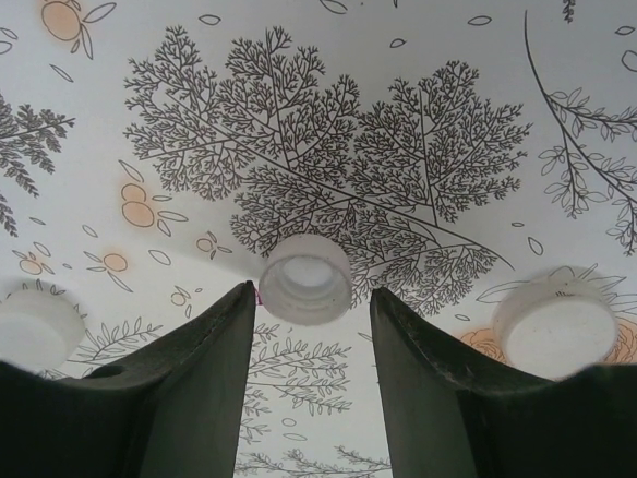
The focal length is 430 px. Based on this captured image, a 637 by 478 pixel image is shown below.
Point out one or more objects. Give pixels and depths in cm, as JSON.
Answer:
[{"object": "white cap", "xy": [305, 278], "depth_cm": 15.0}]

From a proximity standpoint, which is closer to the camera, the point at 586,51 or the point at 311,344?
the point at 586,51

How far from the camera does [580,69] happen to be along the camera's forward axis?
0.116m

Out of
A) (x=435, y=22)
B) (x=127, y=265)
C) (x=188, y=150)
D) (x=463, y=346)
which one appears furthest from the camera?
(x=127, y=265)

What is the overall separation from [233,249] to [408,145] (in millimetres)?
69

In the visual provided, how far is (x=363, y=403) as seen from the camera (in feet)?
0.624

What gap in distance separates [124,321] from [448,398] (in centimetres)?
14.8

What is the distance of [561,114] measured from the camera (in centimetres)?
12.2

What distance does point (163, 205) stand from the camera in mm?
144

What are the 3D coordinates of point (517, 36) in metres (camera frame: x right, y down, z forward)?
(0.053, -0.053, 0.113)

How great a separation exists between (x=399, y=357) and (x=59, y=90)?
0.122 meters

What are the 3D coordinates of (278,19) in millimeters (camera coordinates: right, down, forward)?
(-11, -58, 113)

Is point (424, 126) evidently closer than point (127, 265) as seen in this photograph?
Yes

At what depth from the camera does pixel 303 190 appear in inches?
5.45

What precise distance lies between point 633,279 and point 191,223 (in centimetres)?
15.5

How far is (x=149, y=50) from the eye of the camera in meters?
0.119

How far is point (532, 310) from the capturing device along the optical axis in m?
0.145

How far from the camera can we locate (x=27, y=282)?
0.538 feet
